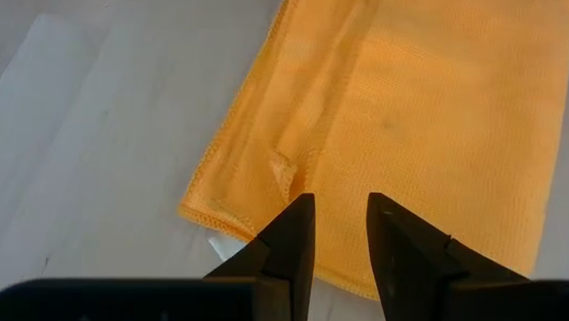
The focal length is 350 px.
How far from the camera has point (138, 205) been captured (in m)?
0.187

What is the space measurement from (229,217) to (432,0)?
172 mm

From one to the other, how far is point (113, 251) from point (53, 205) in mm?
42

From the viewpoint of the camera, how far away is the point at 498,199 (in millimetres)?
174

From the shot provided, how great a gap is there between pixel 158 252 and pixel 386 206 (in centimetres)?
13.0

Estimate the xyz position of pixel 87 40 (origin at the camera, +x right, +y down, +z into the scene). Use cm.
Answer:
(-12.0, -7.4, 21.9)

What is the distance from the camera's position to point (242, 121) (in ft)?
0.636

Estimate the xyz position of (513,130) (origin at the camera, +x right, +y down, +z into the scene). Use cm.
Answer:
(12.4, -1.6, 17.9)

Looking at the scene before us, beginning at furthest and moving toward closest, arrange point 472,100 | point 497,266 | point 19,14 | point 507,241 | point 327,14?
1. point 19,14
2. point 327,14
3. point 472,100
4. point 507,241
5. point 497,266

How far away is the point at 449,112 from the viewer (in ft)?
0.606

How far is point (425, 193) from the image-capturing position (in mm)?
175

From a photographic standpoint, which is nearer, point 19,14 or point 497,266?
point 497,266

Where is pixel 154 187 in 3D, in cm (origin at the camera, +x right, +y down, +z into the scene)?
(-6.9, 1.4, 19.0)

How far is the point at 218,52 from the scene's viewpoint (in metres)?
0.213

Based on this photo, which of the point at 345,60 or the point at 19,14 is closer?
the point at 345,60

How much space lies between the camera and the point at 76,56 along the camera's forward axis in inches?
8.51

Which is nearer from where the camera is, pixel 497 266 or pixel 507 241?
pixel 497 266

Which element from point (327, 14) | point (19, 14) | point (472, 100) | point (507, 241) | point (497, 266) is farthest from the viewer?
point (19, 14)

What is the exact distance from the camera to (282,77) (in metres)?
0.198

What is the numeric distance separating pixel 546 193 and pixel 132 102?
9.12 inches

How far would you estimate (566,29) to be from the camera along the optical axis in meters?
0.195

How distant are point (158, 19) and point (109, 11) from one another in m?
0.033
